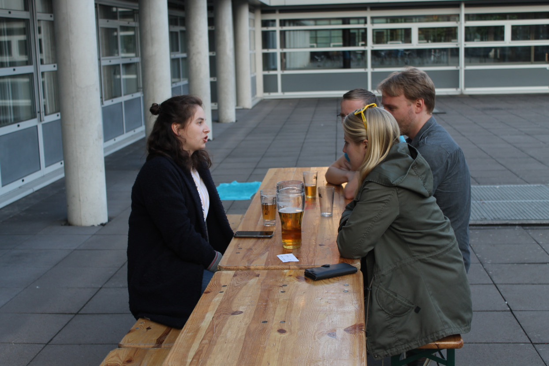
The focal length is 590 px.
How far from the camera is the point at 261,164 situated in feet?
28.5

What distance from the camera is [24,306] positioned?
395 centimetres

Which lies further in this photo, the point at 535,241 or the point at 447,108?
the point at 447,108

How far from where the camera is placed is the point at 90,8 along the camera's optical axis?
5500mm

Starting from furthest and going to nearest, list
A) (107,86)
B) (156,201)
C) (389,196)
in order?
(107,86) → (156,201) → (389,196)

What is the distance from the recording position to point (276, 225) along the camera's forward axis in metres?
3.02

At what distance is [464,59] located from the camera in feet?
60.8

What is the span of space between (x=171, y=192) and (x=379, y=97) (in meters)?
14.4

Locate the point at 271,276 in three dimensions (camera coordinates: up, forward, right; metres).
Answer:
(-0.36, 2.32, -0.01)

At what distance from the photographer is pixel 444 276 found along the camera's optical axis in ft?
7.70

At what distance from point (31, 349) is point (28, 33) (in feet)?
17.8

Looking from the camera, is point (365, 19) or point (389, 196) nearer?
point (389, 196)

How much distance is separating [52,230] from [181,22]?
36.3 feet

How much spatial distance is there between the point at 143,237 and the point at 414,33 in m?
17.1

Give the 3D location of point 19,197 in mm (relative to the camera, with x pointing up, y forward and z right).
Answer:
(-170, 6828, -2938)

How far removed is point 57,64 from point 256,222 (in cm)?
331

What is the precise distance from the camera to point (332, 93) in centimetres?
1909

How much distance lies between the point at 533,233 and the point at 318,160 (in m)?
3.99

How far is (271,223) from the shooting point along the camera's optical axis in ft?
9.82

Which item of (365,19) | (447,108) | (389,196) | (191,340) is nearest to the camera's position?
(191,340)

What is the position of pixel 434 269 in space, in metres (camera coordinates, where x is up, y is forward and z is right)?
(-0.34, 2.34, 0.63)

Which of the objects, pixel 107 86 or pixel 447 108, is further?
pixel 447 108

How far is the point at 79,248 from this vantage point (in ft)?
16.6
